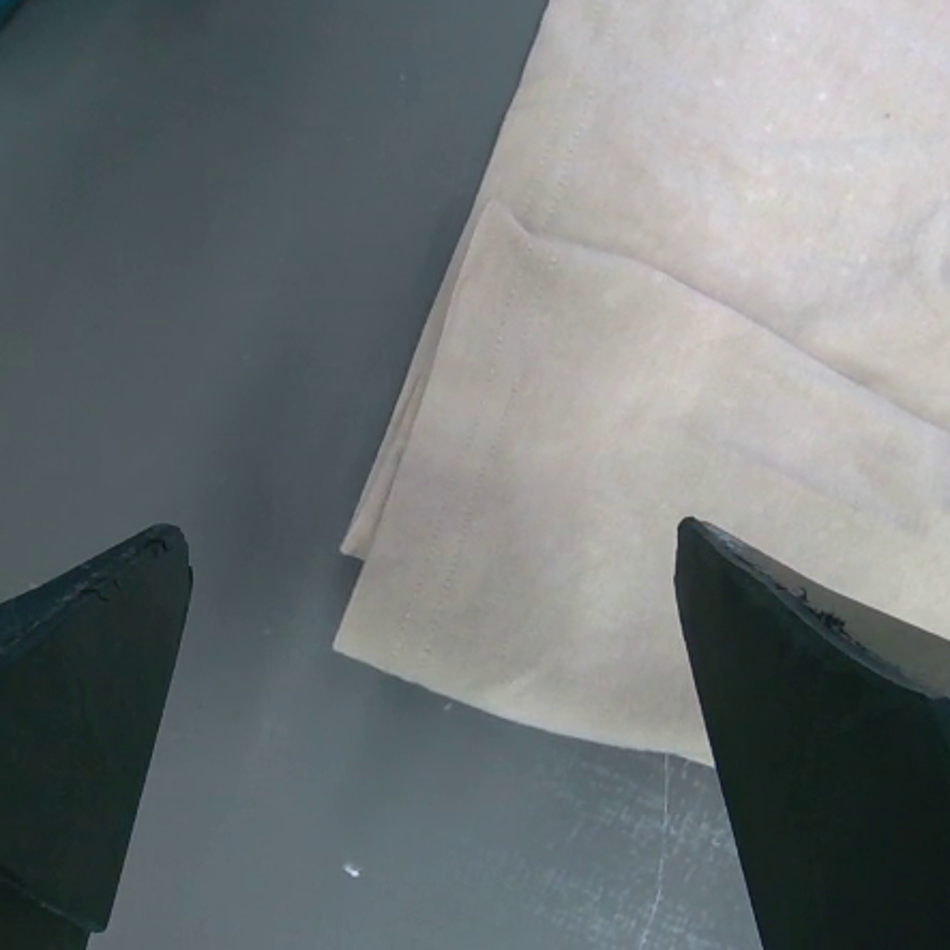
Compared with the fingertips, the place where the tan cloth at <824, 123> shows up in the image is higher.
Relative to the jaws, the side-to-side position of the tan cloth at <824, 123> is 11.3 cm right.
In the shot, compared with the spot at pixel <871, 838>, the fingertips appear higher.
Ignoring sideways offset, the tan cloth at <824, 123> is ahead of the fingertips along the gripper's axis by 14.2 cm.
